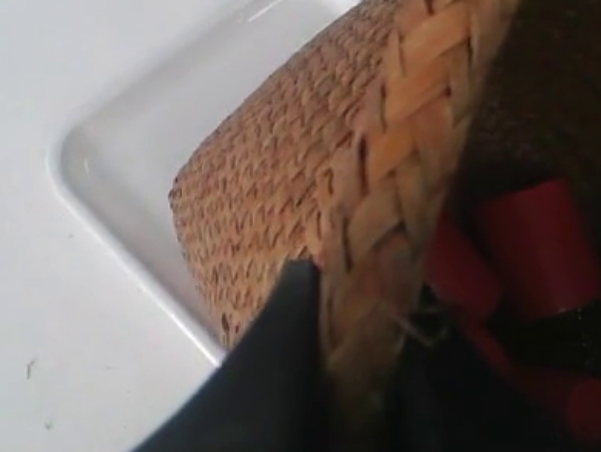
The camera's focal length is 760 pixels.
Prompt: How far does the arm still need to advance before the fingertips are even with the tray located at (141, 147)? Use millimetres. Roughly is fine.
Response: ~234 millimeters

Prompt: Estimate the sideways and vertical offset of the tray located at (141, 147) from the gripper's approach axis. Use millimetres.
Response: left: 93 millimeters and down: 69 millimeters

